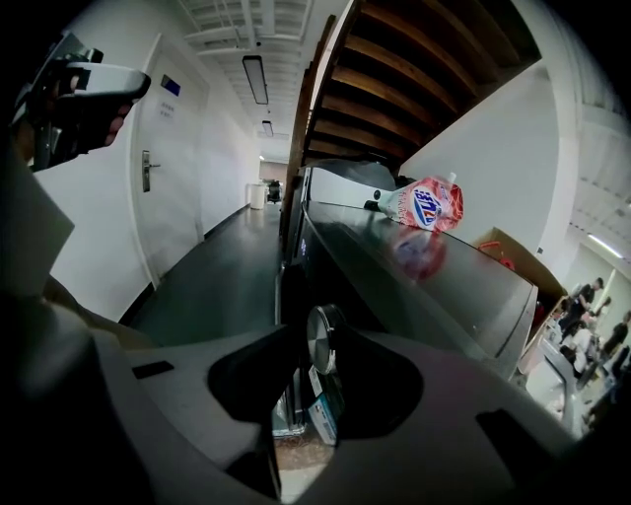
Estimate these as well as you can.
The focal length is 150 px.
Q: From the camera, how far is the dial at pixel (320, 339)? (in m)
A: 0.118
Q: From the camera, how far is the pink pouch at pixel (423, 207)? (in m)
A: 0.386
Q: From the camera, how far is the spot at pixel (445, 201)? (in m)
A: 0.355
